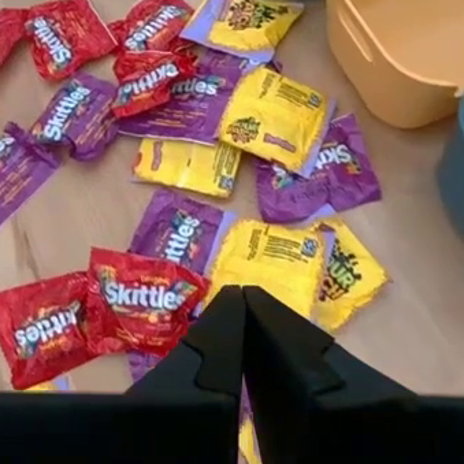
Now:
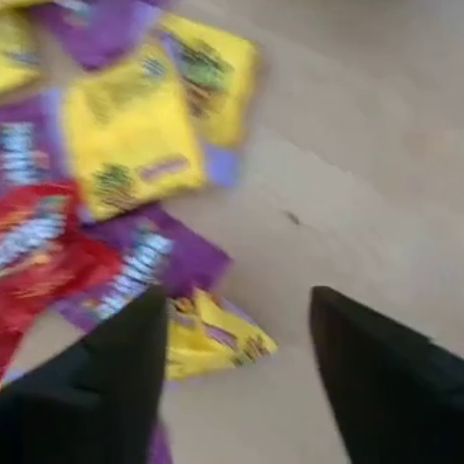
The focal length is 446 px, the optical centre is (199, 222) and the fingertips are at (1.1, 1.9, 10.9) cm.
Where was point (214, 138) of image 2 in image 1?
[321, 319]
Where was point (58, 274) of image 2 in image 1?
[154, 336]
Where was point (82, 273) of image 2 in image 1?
[167, 344]
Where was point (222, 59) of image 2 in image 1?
[358, 271]
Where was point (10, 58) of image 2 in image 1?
[217, 175]
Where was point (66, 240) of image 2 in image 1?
[175, 316]
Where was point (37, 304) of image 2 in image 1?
[120, 345]
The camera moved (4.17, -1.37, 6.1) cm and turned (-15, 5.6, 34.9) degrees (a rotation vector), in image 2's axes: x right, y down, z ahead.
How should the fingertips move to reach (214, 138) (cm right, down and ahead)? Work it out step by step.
Match in image 1: (321, 319)
Lens distortion: small
Without the rotation = (321, 319) rotated by (15, -5.6, -34.9) degrees = (276, 135)
Parallax in x = 276 - 214 = 62 px
Pixels from centre = 276 - 199 = 77 px
Depth = (focal length · move right - pixels from centre · move ahead) / parallax = (446 · 4.17 - 77 · 6.1) / 62 = (1859.82 - 469.7) / 62 = 1390.12 / 62 = 22.4 cm
Right of the camera = (x - centre x) · depth / focal length = (214 - 199) · 22.4 / 446 = 0.8 cm
Down from the camera = (y - centre y) · depth / focal length = (138 - 222) · 22.4 / 446 = -4.2 cm
From the fingertips = (right, down, depth) - fingertips = (0.8, -4.2, 22.4) - (1.1, 1.9, 10.9) = (-0.3, -6.1, 11.5) cm
Between the fingers? no
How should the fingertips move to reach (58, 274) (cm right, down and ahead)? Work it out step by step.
Match in image 1: (154, 336)
Lens distortion: small
Without the rotation = (154, 336) rotated by (15, -5.6, -34.9) degrees = (152, 242)
Parallax in x = 152 - 58 = 94 px
Pixels from centre = 152 - 199 = -47 px
Depth = (focal length · move right - pixels from centre · move ahead) / parallax = (446 · 4.17 - (-47) · 6.1) / 94 = (1859.82 - (-286.7)) / 94 = 2146.52 / 94 = 22.8 cm
Right of the camera = (x - centre x) · depth / focal length = (58 - 199) · 22.8 / 446 = -7.2 cm
Down from the camera = (y - centre y) · depth / focal length = (274 - 222) · 22.8 / 446 = 2.7 cm
From the fingertips = (right, down, depth) - fingertips = (-7.2, 2.7, 22.8) - (1.1, 1.9, 10.9) = (-8.3, 0.8, 11.9) cm
Between the fingers? no
